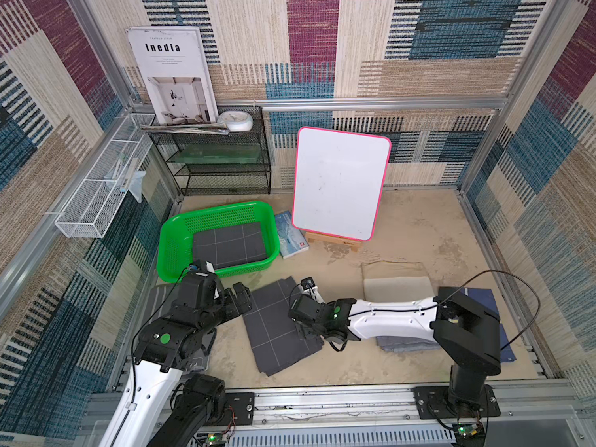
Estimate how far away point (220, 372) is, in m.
0.808
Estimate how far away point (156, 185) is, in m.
1.131
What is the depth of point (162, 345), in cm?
46.8
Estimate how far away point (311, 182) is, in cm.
96.3
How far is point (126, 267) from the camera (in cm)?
93.0
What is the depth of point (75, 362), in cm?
72.4
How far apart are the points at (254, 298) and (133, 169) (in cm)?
49.7
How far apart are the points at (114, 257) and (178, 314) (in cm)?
48.4
